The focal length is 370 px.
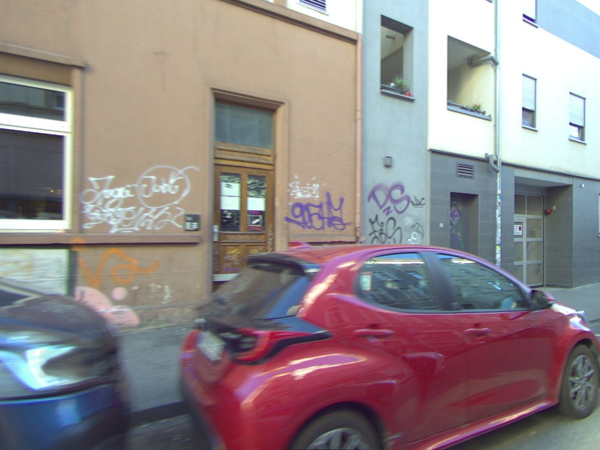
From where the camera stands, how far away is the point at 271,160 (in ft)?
21.4

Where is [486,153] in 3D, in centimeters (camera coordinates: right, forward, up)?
(464, 886, 171)

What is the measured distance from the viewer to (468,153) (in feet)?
28.7

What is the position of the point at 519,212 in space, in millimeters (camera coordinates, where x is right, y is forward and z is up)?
(6895, 11136, 377)

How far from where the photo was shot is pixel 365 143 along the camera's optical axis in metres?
7.45

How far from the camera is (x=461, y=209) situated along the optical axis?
9.06 m

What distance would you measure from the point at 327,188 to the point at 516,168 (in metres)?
6.08

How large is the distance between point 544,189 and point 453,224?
5111 mm

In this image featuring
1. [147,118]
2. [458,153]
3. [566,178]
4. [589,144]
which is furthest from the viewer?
[589,144]

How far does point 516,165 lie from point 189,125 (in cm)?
846

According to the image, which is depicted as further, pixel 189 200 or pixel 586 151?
pixel 586 151

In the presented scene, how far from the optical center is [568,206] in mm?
10921

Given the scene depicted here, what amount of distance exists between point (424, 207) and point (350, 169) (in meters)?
2.18

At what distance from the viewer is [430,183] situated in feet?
26.7

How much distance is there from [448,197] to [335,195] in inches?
140

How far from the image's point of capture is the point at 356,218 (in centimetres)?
710

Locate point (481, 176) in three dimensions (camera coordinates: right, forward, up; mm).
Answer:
(4532, 8944, 1169)

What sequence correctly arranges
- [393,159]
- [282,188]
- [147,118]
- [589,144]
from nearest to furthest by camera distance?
[147,118] < [282,188] < [393,159] < [589,144]

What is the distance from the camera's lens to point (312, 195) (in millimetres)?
6746

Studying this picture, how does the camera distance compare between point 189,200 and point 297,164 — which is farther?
point 297,164

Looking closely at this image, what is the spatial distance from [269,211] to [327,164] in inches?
54.5

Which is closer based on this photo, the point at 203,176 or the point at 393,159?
the point at 203,176

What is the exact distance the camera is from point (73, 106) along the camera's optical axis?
5.14m
